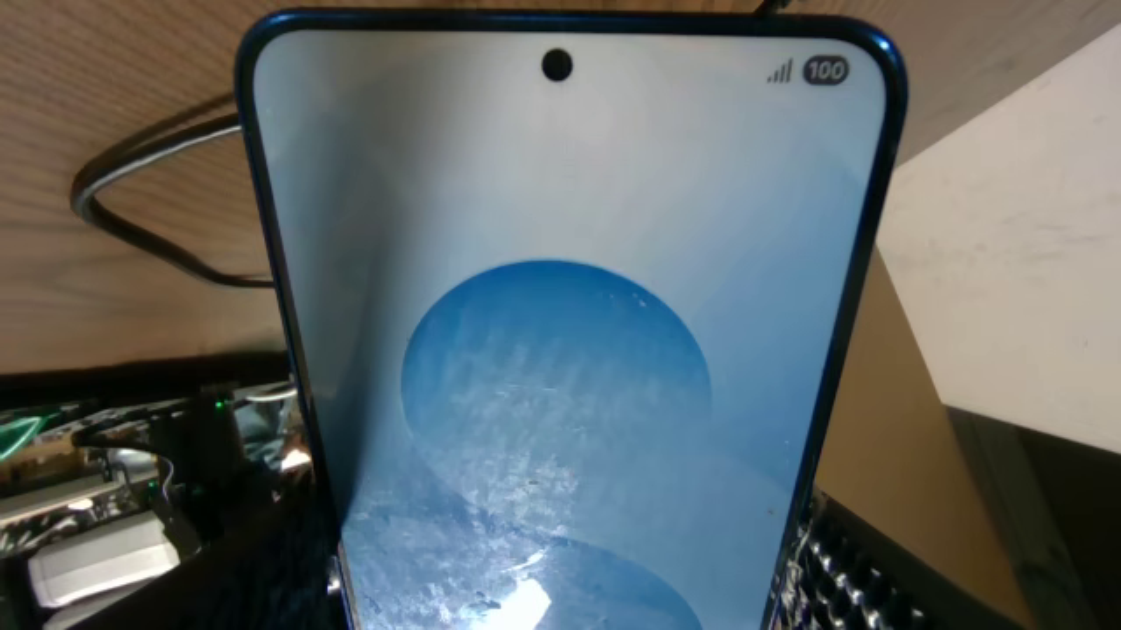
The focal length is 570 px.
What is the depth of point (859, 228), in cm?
7.0
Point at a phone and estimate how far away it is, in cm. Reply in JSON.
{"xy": [570, 191], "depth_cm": 7.0}
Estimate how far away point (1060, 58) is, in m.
0.45
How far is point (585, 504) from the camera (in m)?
0.09
